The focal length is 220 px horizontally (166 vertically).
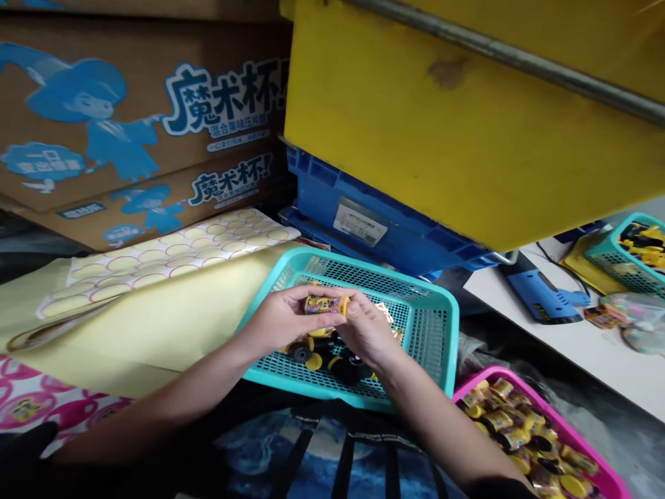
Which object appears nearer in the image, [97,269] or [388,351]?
[388,351]

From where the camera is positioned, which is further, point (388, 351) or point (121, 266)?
point (121, 266)

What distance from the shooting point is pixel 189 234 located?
46.4 cm

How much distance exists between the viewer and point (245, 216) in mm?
539

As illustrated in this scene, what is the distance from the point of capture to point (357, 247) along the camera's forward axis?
495 mm

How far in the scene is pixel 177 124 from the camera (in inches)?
10.96

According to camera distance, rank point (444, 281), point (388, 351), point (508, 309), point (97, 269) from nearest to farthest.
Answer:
point (388, 351), point (97, 269), point (508, 309), point (444, 281)

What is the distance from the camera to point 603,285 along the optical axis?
2.060ft

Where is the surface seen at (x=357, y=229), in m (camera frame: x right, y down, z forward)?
(0.051, -0.054, 0.442)

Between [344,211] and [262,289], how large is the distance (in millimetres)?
236

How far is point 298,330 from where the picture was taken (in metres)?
0.214

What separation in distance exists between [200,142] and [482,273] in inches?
26.64

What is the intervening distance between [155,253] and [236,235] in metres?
0.151

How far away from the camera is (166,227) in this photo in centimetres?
45.4

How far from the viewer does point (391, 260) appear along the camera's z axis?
1.595 feet

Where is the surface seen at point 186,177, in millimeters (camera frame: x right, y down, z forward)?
(-257, -167, 381)

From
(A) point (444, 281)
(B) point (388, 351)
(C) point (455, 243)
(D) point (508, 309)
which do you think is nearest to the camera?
(B) point (388, 351)

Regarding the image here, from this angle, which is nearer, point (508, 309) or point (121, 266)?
point (121, 266)

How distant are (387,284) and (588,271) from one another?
2.173 ft

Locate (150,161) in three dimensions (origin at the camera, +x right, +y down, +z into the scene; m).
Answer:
(-0.249, -0.159, 0.296)

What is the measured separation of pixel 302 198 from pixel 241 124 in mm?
186

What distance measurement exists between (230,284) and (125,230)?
24.1 centimetres

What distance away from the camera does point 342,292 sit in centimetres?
24.5
